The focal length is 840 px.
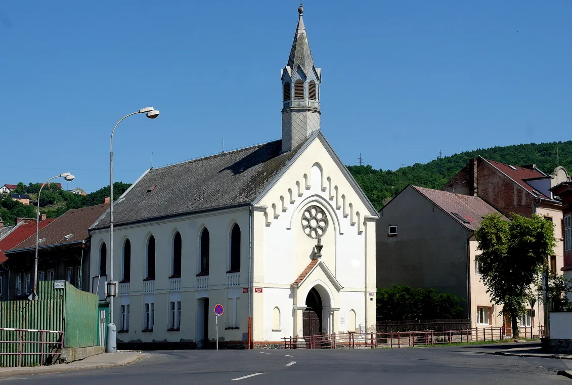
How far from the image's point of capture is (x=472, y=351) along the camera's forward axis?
3828cm

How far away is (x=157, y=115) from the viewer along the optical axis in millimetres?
36128

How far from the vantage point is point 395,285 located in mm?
60941

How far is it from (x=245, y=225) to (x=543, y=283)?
17097mm

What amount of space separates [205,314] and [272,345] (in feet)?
18.4

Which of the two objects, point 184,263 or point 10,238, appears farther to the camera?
point 10,238

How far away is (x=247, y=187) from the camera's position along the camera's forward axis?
162ft

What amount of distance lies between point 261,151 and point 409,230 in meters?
14.4

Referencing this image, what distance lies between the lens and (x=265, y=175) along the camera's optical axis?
163ft

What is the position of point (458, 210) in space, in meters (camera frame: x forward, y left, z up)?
(61.38, -12.67, -1.30)

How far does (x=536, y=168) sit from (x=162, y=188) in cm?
3580

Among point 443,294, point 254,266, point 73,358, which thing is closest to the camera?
point 73,358

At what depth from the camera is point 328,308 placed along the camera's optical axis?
50.1 meters

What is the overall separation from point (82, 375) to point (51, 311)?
5266 mm

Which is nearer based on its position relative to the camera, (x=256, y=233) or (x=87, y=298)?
(x=87, y=298)

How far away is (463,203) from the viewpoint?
6387 cm

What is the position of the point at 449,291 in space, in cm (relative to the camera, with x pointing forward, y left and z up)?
(5862, -1149, -695)

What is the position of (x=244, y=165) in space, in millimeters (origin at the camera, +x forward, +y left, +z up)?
(53064, 2632, 1701)

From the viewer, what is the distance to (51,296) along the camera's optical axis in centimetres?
2583

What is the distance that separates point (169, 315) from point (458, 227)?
68.2 feet

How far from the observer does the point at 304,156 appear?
165 feet

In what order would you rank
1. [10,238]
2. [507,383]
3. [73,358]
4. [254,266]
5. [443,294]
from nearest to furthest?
[507,383] < [73,358] < [254,266] < [443,294] < [10,238]

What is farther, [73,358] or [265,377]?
[73,358]
